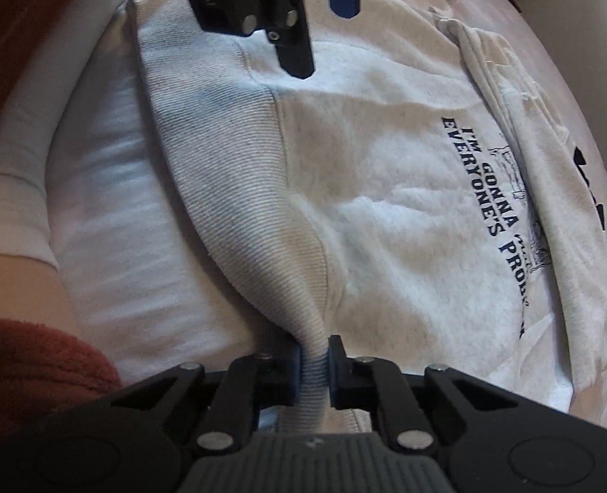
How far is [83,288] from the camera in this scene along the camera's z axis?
129 mm

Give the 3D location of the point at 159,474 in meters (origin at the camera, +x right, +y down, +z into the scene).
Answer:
(-0.024, 0.037, 0.043)

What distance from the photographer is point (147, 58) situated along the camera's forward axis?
0.141m

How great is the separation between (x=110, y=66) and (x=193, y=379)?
0.580 feet

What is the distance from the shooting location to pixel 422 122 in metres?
0.245

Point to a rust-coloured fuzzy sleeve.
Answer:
[27, 356]

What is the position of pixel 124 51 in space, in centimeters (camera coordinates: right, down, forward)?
(-10.4, -11.4, 15.3)

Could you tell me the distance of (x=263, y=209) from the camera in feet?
0.433

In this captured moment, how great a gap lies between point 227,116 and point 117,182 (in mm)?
58

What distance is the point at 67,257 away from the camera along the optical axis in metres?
0.129

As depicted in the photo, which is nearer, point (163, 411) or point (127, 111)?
point (163, 411)

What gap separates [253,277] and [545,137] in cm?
41.1

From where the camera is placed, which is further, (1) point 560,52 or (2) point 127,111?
(1) point 560,52

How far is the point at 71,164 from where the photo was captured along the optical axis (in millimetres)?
139

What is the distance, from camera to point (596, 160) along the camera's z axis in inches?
24.86

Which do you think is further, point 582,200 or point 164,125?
point 582,200

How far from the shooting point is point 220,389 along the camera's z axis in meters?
0.076
